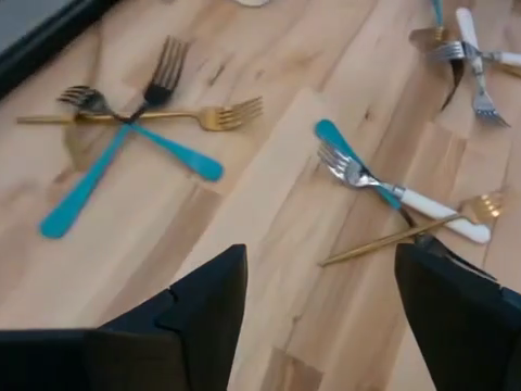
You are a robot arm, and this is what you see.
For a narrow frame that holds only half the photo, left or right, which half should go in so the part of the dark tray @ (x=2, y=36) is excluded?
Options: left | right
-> right
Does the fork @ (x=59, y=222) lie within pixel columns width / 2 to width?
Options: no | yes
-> no
